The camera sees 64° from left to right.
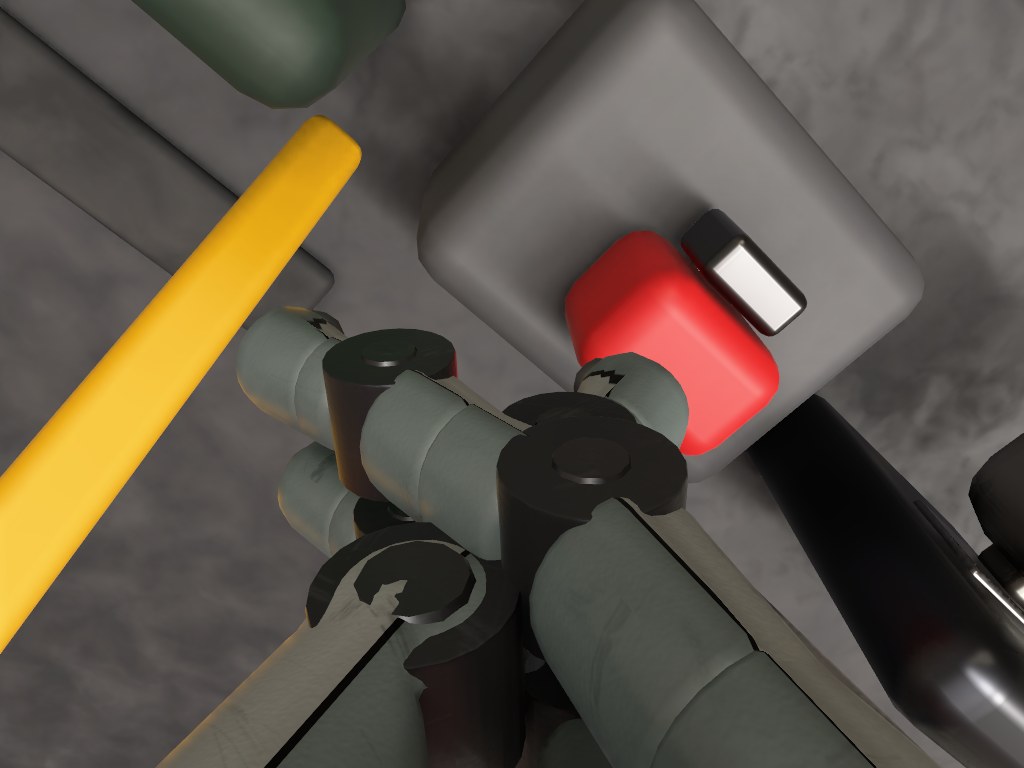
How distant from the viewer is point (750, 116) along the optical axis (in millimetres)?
330

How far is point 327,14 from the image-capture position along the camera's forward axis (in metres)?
0.194

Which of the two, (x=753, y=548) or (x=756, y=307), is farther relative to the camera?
(x=753, y=548)

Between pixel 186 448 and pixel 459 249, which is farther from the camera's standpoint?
pixel 186 448

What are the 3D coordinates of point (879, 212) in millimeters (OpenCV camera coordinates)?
(211, -98, 465)

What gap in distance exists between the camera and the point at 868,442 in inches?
20.89

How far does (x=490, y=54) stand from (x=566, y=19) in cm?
4.2

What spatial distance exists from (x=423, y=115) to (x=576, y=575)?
0.399 metres

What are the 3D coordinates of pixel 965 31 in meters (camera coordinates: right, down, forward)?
(0.236, -0.183, 0.422)

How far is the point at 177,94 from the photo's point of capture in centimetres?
41.7

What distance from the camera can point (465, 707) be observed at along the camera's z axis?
7.1 centimetres

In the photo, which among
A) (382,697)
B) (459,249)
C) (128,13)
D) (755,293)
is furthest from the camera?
(128,13)

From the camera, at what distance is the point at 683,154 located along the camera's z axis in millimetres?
335

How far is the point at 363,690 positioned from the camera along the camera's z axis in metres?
0.064

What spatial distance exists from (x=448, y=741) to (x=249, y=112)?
41.3 centimetres

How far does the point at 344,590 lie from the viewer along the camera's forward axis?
2.94 inches

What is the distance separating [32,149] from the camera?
0.411 meters

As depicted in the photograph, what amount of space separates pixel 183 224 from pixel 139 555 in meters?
0.245

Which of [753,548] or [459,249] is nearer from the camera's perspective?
[459,249]

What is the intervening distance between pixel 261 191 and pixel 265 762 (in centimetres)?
28.0

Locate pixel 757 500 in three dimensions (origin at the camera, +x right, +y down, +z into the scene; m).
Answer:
(0.168, 0.080, 0.555)

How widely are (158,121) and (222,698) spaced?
42.3cm

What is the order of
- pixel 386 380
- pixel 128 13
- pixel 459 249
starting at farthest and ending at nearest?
1. pixel 128 13
2. pixel 459 249
3. pixel 386 380
